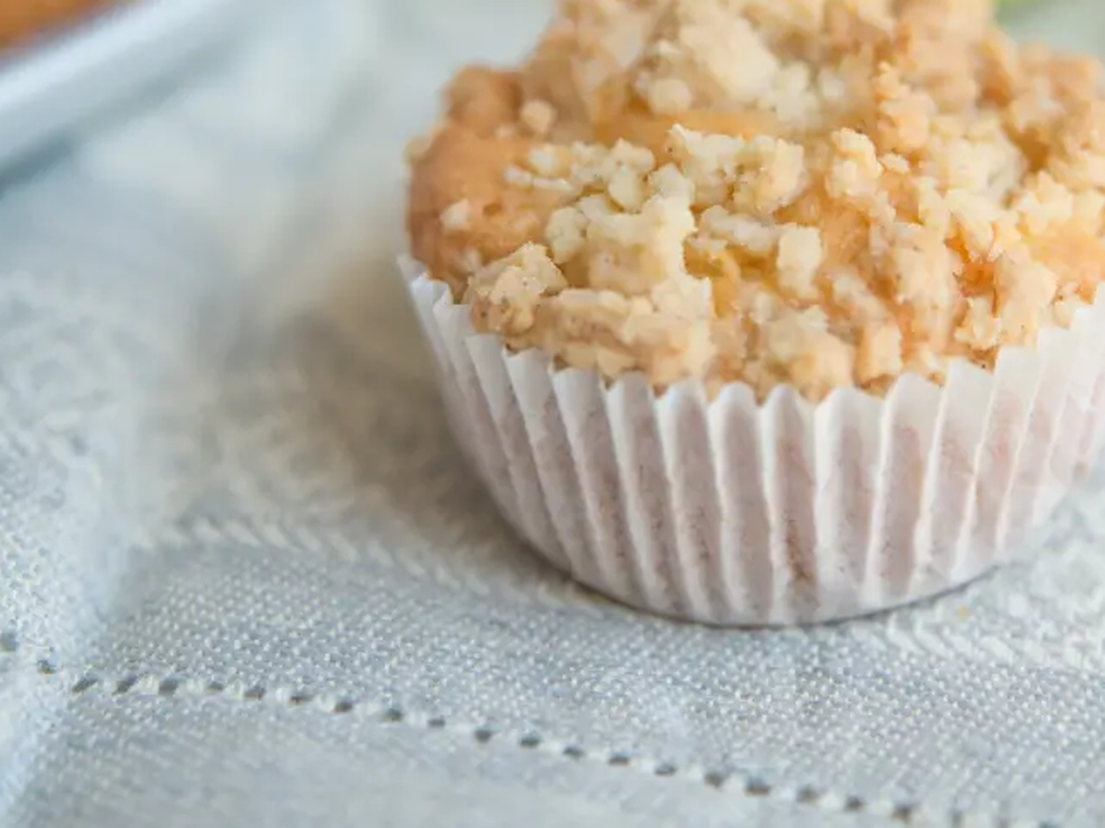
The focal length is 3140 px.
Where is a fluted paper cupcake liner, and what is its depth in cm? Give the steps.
Pixel: (780, 467)
Opposite edges: (479, 474), (1095, 455)
Apparent size = √((1095 - 479)² + (474 - 455)²) = 616 px
Physical size ≈ 5.3 cm
Distance = focal length × physical size / apparent size = 3140 × 5.3 / 616 = 27.0 cm
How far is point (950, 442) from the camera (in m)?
0.26
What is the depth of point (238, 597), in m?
0.28
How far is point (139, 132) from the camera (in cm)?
33.5
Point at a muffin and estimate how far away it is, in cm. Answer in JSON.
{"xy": [777, 279], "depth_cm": 26.2}
